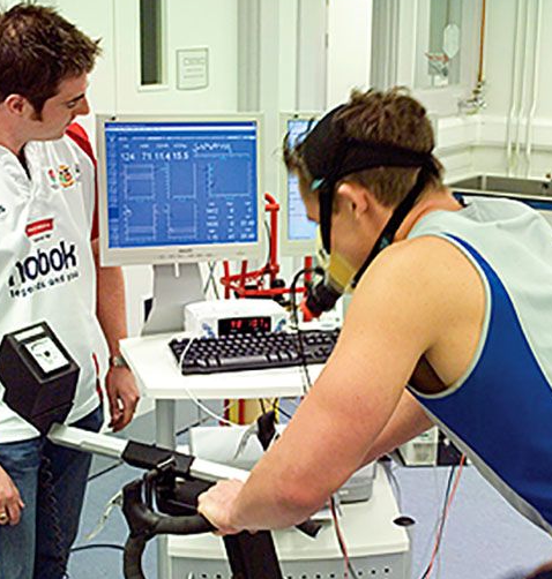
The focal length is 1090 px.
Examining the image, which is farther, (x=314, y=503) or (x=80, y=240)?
(x=80, y=240)

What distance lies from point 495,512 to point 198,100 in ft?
6.12

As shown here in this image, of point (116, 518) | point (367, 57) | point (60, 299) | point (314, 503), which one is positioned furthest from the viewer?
point (367, 57)

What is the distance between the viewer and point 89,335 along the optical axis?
7.10 ft

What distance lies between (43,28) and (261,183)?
2.62 ft

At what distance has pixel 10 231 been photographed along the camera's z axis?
1991 mm

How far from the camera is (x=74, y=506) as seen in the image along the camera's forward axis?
7.32 ft

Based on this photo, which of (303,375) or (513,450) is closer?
(513,450)

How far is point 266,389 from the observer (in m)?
2.26

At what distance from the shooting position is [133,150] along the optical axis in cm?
245

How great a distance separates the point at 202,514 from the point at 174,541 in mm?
836

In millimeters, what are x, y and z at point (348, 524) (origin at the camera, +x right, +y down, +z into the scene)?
(154, 500, 2306)

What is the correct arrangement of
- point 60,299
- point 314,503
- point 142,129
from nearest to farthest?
point 314,503 → point 60,299 → point 142,129

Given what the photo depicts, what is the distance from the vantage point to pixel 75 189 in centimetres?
222

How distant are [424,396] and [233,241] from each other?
1.22 meters

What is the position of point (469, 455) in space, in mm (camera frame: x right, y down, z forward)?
(268, 230, 1509)

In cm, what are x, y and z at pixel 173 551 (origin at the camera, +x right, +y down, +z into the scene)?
(-21, 54, 223)

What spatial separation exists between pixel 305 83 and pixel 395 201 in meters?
3.02

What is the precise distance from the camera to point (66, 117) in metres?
2.03

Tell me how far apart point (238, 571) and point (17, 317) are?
0.77 meters

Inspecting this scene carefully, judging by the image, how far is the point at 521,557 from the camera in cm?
320

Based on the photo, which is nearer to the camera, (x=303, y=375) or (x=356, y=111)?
(x=356, y=111)
